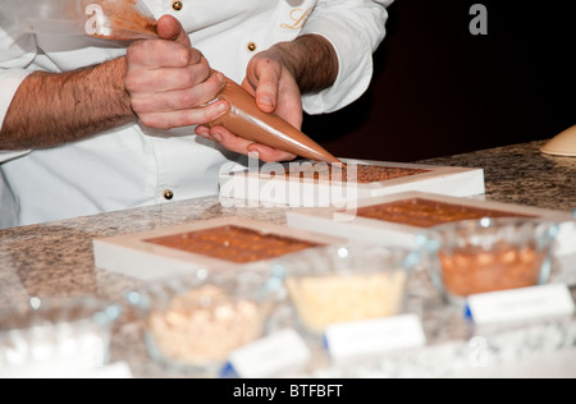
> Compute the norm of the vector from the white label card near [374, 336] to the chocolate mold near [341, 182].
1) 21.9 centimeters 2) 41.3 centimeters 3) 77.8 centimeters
2
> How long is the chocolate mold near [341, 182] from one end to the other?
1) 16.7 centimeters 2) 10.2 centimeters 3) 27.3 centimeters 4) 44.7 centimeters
3
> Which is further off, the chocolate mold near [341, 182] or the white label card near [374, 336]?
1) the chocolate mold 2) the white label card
1
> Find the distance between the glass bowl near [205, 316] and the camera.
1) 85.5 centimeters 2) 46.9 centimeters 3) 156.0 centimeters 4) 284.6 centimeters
1
